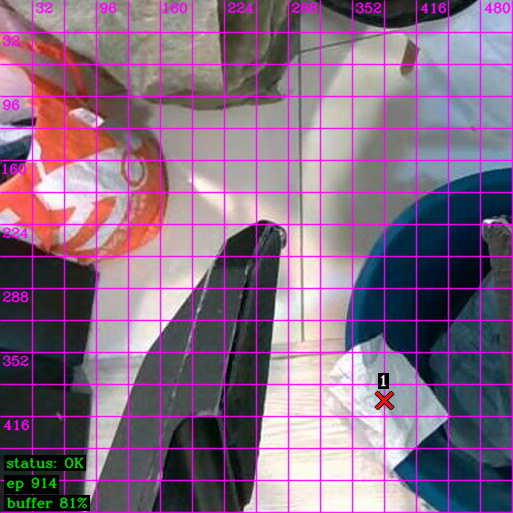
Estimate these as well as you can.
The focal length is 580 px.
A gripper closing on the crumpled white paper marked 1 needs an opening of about 4 inches.
